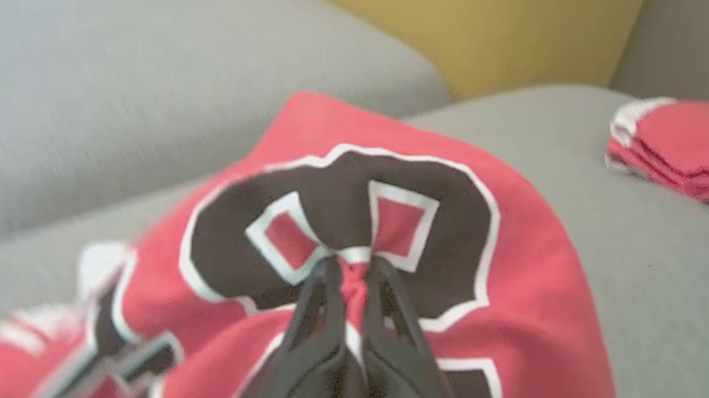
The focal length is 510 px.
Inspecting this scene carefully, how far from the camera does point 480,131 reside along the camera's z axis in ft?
1.447

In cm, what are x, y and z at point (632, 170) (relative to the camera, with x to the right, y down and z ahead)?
(21.5, -2.2, 39.2)

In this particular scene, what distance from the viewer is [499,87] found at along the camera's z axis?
0.704 m

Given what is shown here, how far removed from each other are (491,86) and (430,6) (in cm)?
14.4

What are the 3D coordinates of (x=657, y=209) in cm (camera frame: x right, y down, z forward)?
(21.4, 0.7, 35.6)

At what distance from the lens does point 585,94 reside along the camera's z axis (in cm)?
57.8

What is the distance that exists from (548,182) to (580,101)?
0.213m

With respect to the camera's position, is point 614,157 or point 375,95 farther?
point 375,95

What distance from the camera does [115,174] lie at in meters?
0.443

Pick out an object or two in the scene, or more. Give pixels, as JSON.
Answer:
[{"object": "crumpled red lettered jersey", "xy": [545, 354]}]

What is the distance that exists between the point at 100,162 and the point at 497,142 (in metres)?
0.339

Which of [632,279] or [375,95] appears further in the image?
[375,95]

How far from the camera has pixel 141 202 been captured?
1.142 ft

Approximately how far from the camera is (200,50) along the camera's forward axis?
57.7cm

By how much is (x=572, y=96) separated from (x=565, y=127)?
0.120 m

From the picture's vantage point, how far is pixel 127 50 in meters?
0.557

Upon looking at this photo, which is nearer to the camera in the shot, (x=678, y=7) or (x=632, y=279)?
(x=632, y=279)

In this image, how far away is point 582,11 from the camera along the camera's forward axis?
2.241 ft
